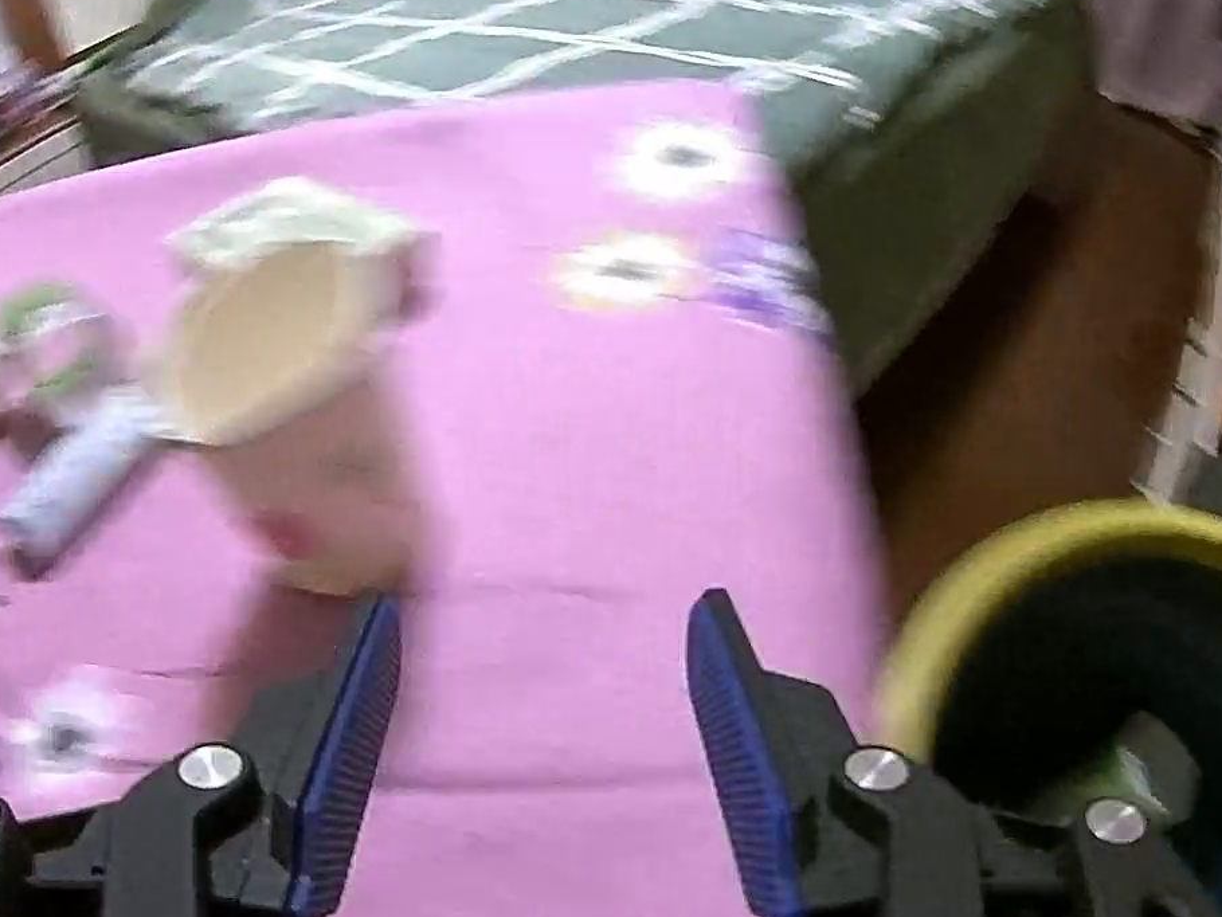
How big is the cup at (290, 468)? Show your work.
True size ≈ 9.9 cm
Edges: (257, 256), (309, 589)
Size in the image = √((309 - 257)² + (589 - 256)²) = 337 px
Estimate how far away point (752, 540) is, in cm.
23.4
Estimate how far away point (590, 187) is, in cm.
39.4
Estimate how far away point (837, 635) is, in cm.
20.7
